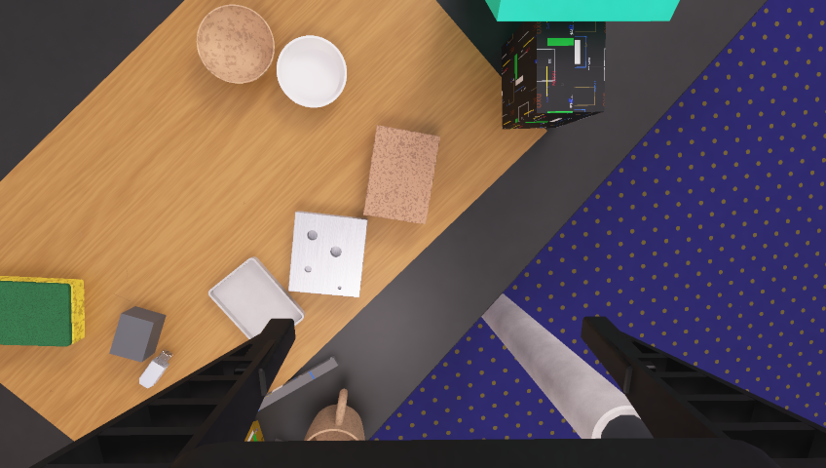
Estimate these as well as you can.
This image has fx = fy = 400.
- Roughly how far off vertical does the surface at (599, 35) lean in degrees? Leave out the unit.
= 90
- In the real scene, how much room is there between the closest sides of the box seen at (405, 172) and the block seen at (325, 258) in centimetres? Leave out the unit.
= 0.5
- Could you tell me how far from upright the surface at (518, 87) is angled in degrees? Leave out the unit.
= 0
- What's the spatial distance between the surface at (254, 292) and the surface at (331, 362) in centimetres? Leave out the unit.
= 12.8
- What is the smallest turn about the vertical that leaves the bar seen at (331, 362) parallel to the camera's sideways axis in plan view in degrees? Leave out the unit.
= 29
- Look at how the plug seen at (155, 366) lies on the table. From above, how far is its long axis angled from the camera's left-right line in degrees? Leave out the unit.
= 54
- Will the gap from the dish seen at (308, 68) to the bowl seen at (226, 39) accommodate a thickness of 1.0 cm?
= No
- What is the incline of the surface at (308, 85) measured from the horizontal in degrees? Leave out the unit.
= 0
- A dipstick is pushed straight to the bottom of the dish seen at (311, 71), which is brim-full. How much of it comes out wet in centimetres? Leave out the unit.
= 1.5
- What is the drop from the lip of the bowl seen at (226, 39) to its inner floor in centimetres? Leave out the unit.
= 2.4
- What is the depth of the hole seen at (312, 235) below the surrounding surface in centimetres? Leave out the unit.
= 1.1
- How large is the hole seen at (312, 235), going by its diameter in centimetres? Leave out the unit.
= 1.2
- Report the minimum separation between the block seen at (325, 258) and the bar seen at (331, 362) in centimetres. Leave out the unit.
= 8.4
